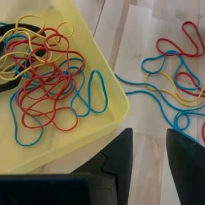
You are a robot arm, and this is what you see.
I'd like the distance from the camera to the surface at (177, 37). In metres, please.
0.303
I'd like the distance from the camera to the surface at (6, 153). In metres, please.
0.234
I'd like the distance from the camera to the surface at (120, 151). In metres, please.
0.075
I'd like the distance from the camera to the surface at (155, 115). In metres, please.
0.249
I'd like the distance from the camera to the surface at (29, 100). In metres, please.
0.256
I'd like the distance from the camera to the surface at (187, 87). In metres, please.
0.265
